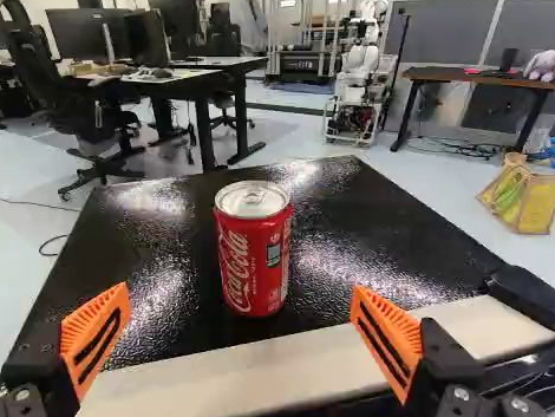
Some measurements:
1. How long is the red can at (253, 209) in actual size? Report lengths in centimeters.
Approximately 11.2 centimeters.
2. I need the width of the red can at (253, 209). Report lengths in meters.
Approximately 0.053 meters.
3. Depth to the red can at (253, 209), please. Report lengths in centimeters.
Approximately 19.5 centimeters.
